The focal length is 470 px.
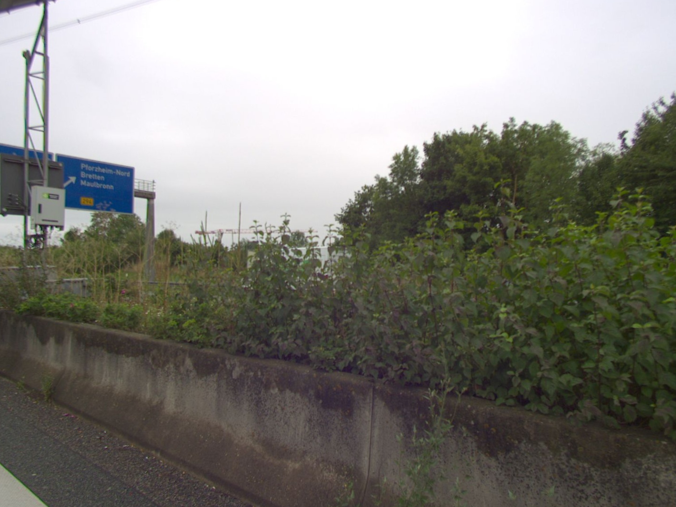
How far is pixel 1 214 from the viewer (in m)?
8.36

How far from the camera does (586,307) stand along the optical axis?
2379mm

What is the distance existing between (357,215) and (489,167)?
13779mm

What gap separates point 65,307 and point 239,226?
2.83 m

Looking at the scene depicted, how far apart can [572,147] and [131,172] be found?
35101 mm

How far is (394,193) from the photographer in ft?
117

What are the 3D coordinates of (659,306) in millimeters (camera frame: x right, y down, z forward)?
(1223, 198, 1868)

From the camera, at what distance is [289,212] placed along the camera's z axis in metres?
3.73

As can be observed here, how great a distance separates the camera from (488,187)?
3060 cm

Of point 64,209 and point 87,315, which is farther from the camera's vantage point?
point 64,209

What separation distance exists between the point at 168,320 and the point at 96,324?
995mm

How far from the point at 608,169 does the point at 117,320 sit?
95.4ft

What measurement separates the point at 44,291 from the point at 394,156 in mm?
33596

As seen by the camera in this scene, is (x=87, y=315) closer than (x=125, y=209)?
Yes

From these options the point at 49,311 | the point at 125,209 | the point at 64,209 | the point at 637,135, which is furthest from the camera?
the point at 125,209

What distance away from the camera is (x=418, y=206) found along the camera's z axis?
35539mm

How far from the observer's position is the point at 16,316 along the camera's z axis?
6105 mm

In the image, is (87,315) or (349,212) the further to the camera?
(349,212)

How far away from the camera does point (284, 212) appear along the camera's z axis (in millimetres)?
3729

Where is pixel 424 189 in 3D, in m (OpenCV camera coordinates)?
(6.26, -4.51, 34.76)

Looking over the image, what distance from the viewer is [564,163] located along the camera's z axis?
27.5 metres

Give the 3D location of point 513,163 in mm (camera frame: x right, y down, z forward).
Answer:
(12394, -6213, 34047)

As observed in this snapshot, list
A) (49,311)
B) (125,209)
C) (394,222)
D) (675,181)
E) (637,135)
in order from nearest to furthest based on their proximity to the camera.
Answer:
(49,311)
(675,181)
(637,135)
(394,222)
(125,209)
